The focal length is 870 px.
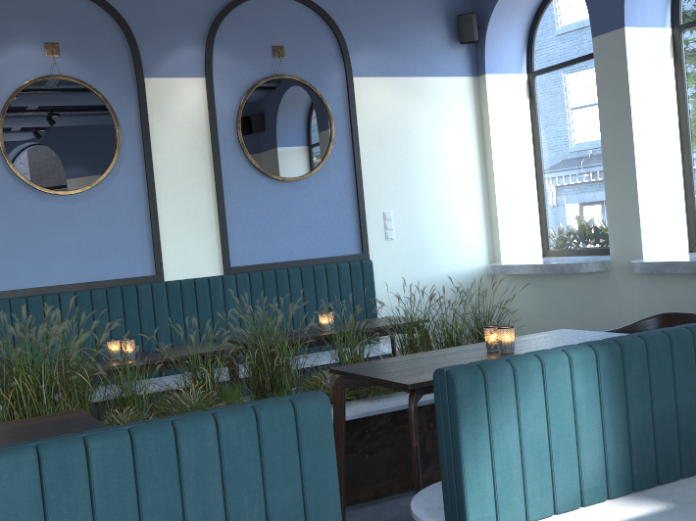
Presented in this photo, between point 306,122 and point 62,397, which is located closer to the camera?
point 62,397

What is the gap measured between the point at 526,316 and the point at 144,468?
5.90m

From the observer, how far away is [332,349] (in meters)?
7.08

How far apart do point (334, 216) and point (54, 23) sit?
8.58 ft

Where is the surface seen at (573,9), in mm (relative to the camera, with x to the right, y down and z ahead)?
(1910, -2131, 7488)

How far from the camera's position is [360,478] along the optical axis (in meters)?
4.42

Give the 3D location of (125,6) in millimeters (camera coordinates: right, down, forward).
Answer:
(-1644, -1884, 6371)

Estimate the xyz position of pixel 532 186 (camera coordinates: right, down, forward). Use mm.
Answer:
(1683, -675, 8040)

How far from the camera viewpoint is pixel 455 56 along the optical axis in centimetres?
778

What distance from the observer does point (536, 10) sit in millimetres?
7847

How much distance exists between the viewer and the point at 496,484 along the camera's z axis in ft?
8.54

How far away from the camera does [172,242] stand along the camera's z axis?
21.4 ft

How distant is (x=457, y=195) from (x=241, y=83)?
7.22 ft

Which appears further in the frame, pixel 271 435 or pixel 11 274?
pixel 11 274

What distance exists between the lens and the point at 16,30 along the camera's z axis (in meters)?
5.99

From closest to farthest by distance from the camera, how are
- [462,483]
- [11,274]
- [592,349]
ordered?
[462,483] < [592,349] < [11,274]

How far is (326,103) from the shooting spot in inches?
281

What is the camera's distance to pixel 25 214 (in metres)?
6.00

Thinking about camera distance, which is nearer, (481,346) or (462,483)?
(462,483)

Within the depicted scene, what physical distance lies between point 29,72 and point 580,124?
4491 mm

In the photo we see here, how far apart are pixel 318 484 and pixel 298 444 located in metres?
0.12

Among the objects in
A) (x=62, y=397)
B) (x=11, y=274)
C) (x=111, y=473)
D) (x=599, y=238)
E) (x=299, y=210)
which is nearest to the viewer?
(x=111, y=473)

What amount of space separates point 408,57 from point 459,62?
53 cm
